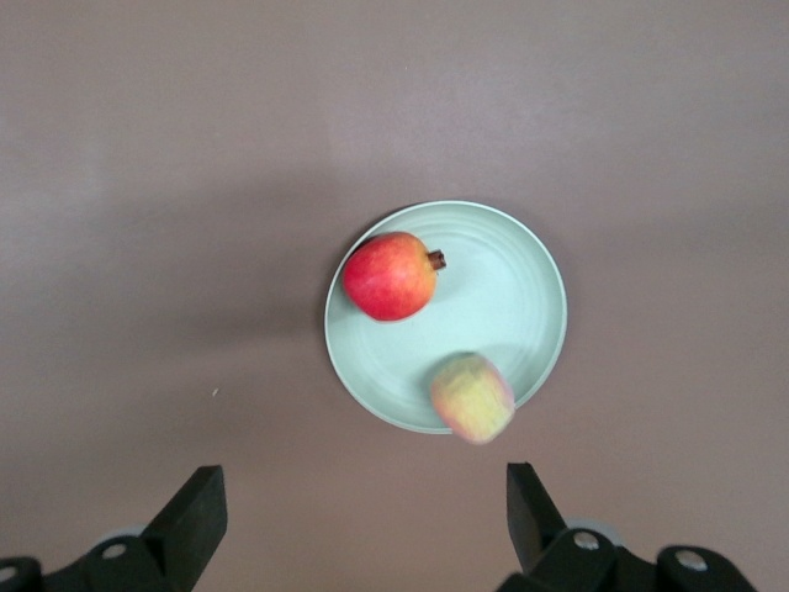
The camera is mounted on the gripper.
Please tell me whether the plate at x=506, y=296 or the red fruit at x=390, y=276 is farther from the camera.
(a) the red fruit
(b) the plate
b
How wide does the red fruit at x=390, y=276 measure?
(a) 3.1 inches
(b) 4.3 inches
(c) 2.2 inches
a
